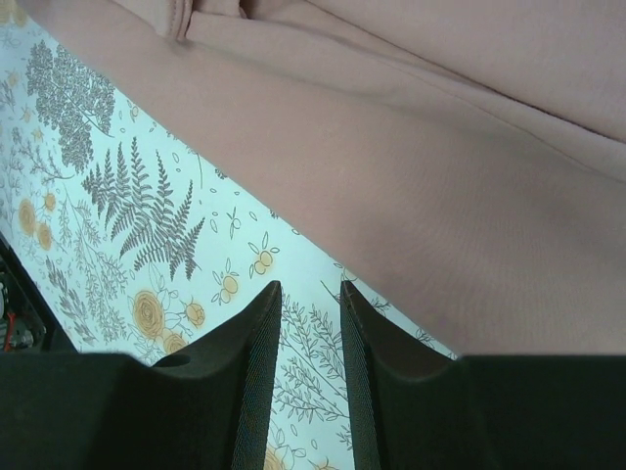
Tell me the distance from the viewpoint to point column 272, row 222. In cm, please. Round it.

23 centimetres

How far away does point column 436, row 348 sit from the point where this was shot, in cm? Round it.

19 centimetres

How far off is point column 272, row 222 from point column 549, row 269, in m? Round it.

0.15 metres

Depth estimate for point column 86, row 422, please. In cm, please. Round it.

3 centimetres

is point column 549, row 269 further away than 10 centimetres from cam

yes

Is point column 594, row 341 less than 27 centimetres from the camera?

yes

